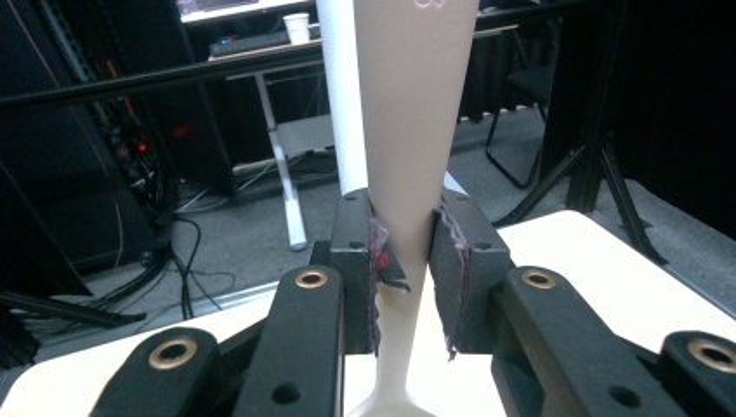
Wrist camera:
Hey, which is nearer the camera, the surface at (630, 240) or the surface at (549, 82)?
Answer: surface at (630, 240)
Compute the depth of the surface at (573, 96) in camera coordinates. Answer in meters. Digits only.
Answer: 1.4
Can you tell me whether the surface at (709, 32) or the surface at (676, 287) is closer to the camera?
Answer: surface at (676, 287)
